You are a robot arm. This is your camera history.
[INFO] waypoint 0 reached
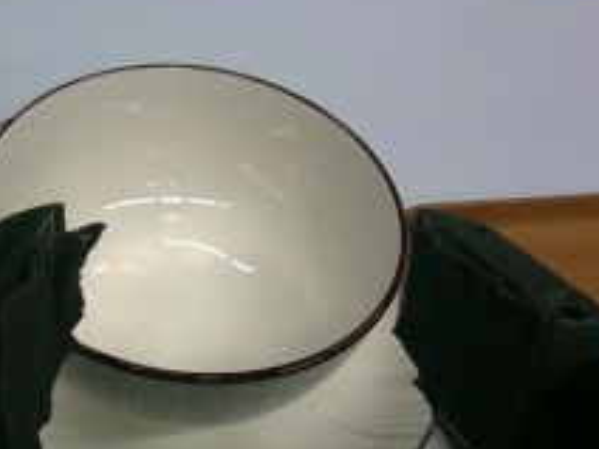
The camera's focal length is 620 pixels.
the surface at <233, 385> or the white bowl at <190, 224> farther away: the white bowl at <190, 224>
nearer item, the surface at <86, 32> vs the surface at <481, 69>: the surface at <86, 32>
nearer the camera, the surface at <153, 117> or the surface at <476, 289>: the surface at <476, 289>
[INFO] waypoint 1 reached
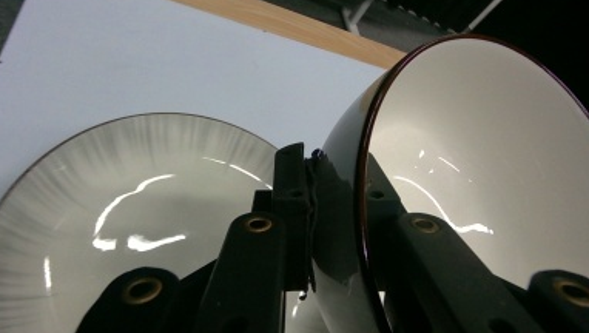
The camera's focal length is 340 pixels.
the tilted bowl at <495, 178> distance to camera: 7 inches
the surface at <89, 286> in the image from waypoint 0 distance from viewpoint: 8 inches
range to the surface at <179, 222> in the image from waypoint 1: 8 inches
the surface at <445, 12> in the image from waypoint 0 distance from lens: 17 inches
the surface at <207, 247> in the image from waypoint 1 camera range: 8 inches
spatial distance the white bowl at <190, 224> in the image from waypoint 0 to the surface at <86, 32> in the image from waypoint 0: 6 inches
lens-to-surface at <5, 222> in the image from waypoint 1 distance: 6 inches
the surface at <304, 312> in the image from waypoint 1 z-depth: 8 inches
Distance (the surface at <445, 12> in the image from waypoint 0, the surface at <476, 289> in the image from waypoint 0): 15 inches
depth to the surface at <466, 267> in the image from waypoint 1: 2 inches
